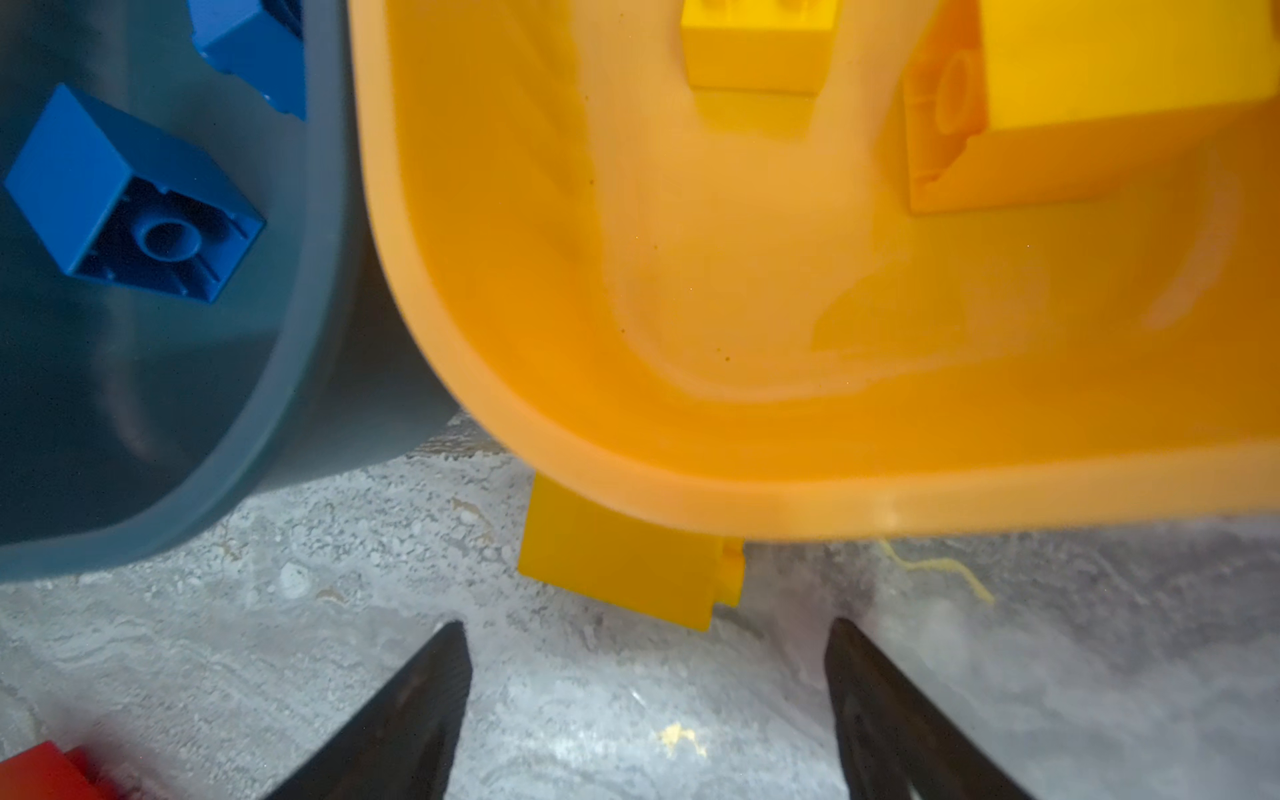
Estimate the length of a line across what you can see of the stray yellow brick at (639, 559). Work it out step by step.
Real span ≈ 4.3 cm
Edge pixels: (525, 523), (739, 591)
Span in the image = √((739 - 525)² + (591 - 523)²) = 225 px
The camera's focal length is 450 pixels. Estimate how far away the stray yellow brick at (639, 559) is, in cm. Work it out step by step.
Depth = focal length × real span / span in the image = 450 × 4.3 / 225 = 8.6 cm
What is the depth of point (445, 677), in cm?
9.0
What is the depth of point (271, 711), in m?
0.14
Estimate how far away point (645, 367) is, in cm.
10.8
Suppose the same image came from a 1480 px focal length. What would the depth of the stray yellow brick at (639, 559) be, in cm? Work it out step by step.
Depth = focal length × real span / span in the image = 1480 × 4.3 / 225 = 28.3 cm
